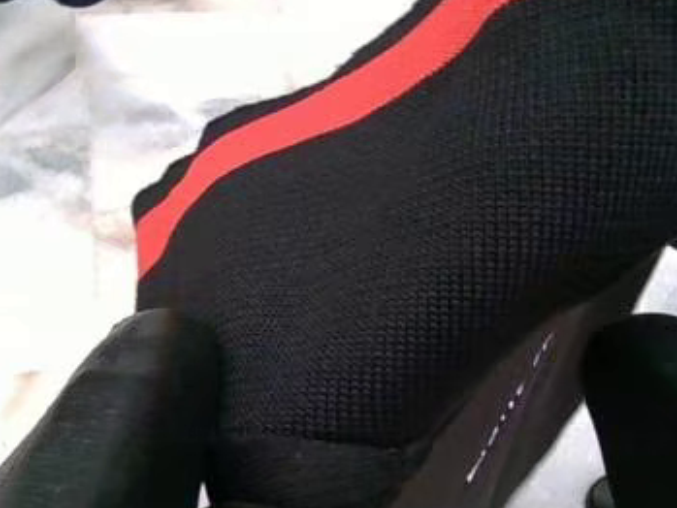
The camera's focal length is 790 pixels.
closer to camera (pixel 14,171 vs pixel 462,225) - pixel 462,225
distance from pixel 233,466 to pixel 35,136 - 107.2 cm
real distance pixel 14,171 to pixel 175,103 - 23.0 cm
